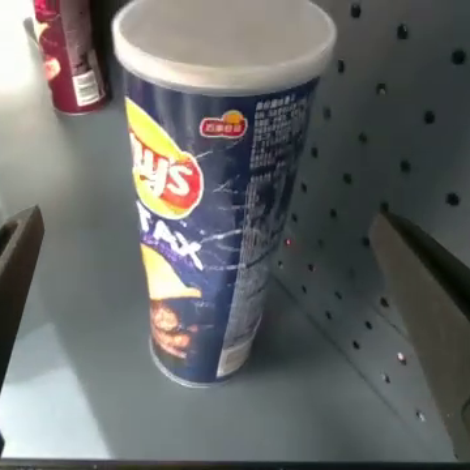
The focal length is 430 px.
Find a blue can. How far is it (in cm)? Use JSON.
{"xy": [221, 80], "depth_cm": 11.7}
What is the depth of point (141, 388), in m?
0.27
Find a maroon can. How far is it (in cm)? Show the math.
Location: (81, 97)
Edge pixels: (45, 59), (94, 49)
Span in the image = sqrt((94 - 45)**2 + (59 - 49)**2) = 50 px
True span ~ 4.9 cm
Depth = focal length * true span / span in the image = 430 * 4.9 / 50 = 42.1 cm
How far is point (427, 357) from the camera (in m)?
0.09
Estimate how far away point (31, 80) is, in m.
0.50
